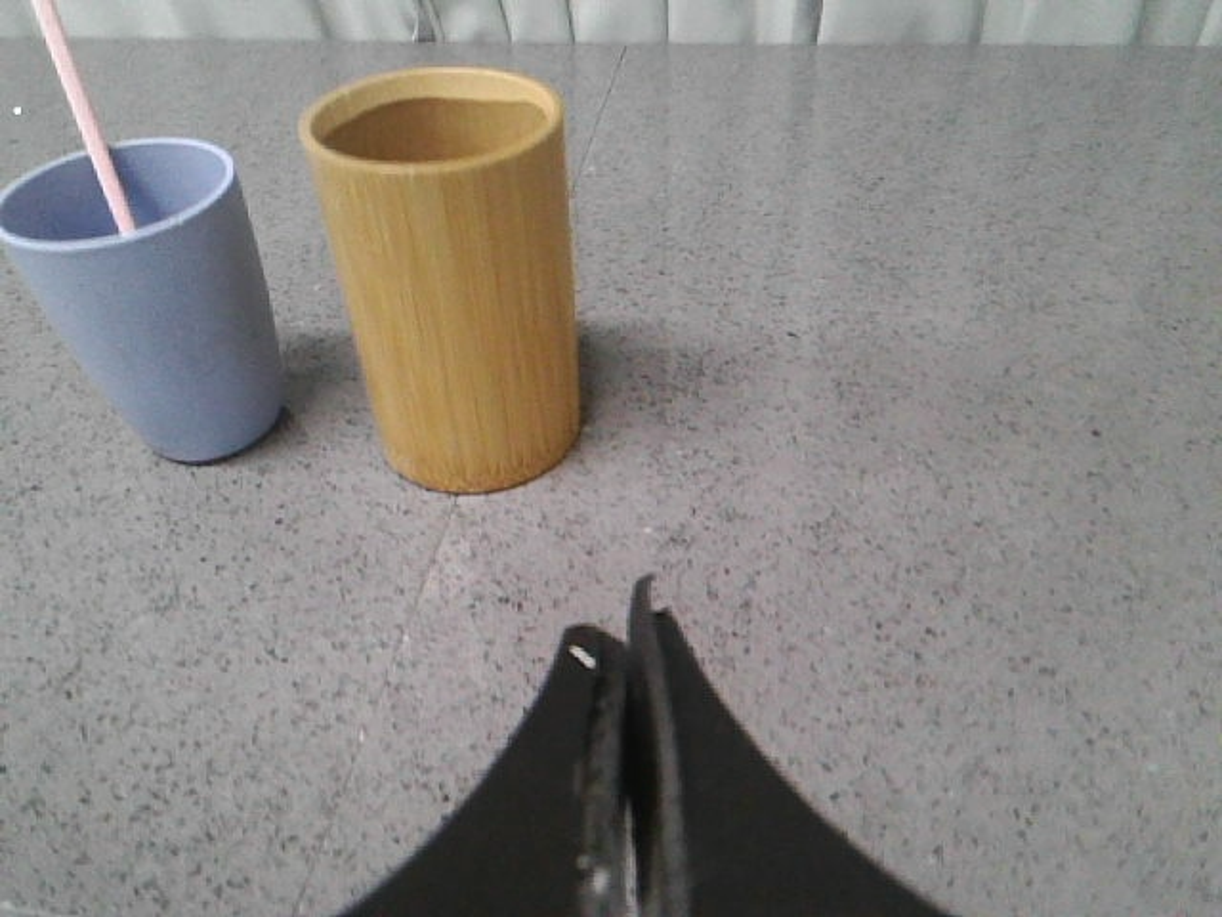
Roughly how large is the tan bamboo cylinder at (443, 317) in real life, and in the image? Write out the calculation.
Real size ≈ 14.8 cm
Opposite edges: (428, 69), (454, 491)
Apparent size = sqrt((454 - 428)^2 + (491 - 69)^2) = 423 px
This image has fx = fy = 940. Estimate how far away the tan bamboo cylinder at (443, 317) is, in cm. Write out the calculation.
Depth = focal length * real size / apparent size = 940 * 14.8 / 423 = 32.9 cm
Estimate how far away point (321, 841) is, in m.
0.253
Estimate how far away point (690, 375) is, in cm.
40.1
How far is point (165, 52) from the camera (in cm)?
73.4
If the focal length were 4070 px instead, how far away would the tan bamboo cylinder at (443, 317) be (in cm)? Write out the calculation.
Depth = focal length * real size / apparent size = 4070 * 14.8 / 423 = 142.4 cm
